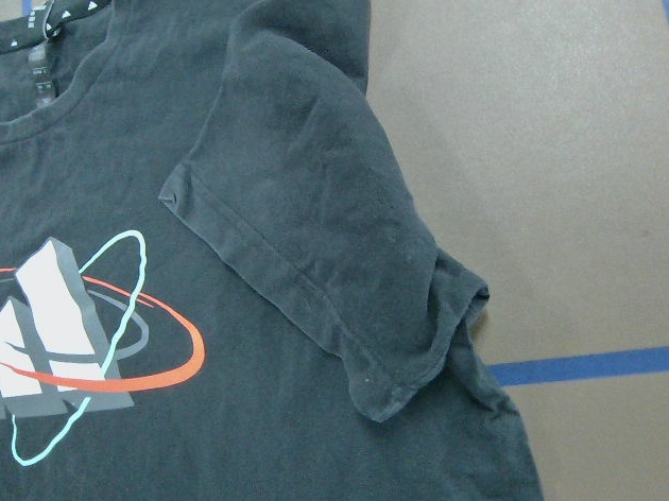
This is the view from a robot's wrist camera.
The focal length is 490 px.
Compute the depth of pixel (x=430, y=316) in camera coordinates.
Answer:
Looks like 208 mm.
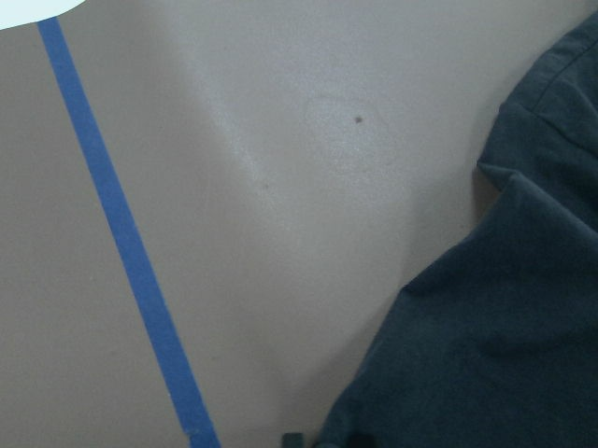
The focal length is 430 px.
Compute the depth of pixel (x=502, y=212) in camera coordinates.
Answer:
Looks like 196 mm.
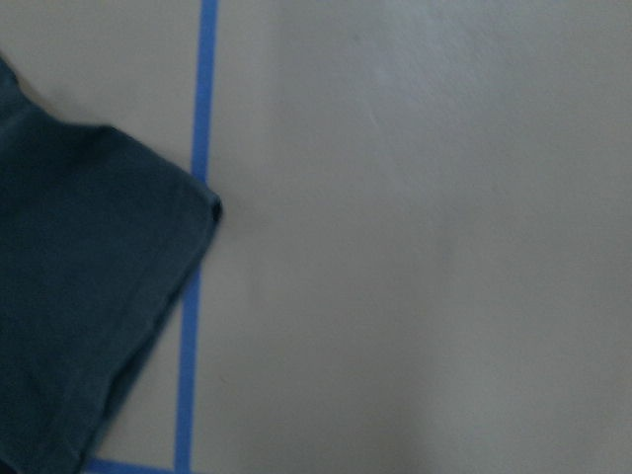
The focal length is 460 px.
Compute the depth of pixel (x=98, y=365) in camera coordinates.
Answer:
Looks like 260 mm.
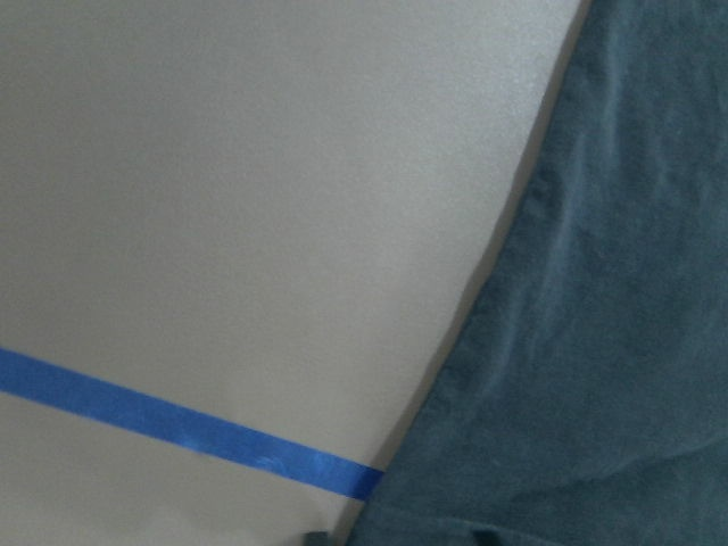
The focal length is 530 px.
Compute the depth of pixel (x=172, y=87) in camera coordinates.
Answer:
Looks like 132 mm.
